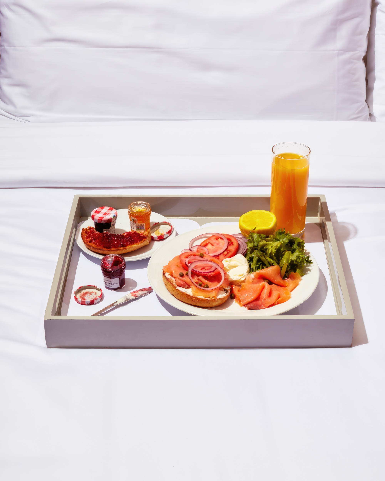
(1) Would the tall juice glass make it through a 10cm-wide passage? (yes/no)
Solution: Yes
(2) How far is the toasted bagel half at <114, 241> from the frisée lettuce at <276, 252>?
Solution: 29cm
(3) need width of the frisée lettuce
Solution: 11cm
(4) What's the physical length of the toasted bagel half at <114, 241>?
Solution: 12cm
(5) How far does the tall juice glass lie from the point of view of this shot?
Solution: 128cm
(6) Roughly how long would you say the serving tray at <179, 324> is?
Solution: 45cm
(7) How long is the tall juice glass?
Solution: 16cm
